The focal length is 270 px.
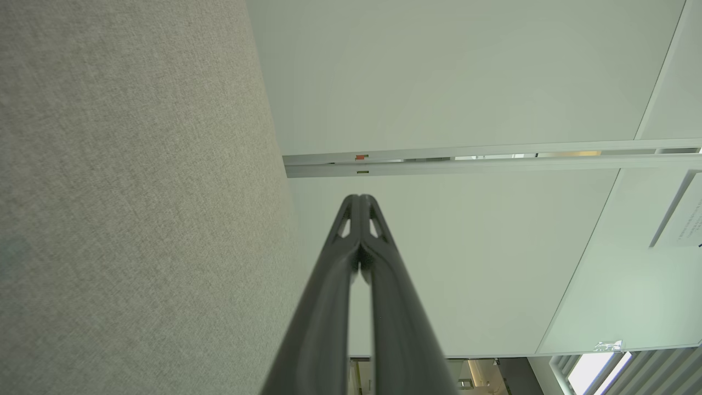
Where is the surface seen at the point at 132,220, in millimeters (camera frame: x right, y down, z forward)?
(-135, 20, 161)

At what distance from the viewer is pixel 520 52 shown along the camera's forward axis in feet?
2.038

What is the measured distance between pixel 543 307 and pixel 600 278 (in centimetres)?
22.5

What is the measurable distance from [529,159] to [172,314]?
86.2cm

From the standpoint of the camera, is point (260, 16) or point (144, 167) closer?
point (144, 167)

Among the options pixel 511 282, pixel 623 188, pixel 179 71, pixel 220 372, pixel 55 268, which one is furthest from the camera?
pixel 511 282

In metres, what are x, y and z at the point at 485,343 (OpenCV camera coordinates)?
(0.593, 0.684, 1.156)

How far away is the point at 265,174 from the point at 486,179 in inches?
26.19

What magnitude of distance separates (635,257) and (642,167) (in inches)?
14.11

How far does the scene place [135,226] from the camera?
164 mm

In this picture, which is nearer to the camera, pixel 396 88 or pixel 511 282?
pixel 396 88

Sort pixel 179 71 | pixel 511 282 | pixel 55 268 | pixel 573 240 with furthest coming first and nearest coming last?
1. pixel 511 282
2. pixel 573 240
3. pixel 179 71
4. pixel 55 268

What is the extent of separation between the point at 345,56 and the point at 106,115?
1.913 feet

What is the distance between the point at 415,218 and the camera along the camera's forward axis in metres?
0.864

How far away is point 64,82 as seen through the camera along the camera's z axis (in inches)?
4.96

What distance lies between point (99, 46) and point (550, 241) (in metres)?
1.120

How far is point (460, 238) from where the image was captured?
89.3 cm

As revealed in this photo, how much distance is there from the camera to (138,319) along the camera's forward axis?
0.536 ft

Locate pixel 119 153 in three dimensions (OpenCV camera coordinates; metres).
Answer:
(-0.137, -0.020, 0.155)

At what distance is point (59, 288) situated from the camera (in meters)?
0.122

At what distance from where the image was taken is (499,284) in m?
0.981

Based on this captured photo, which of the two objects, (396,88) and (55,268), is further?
(396,88)

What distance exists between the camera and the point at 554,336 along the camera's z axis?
1.083m
